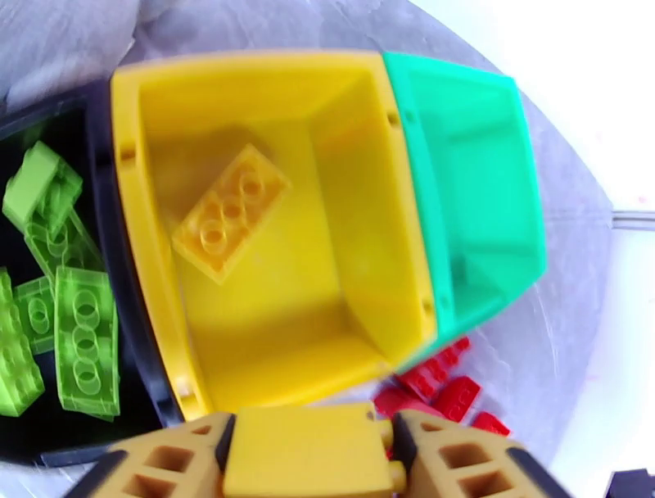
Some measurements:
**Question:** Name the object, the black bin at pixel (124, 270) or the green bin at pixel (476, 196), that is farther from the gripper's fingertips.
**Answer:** green bin

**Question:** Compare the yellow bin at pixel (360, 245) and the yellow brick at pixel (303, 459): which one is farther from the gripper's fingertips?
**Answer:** yellow bin

